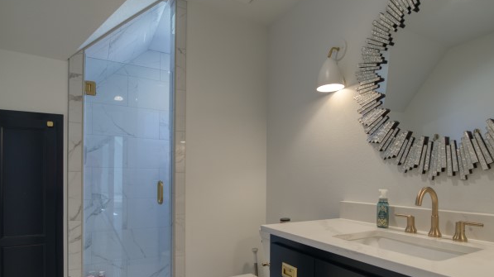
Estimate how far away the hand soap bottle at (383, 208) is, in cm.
138.7
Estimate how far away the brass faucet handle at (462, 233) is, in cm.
107.3
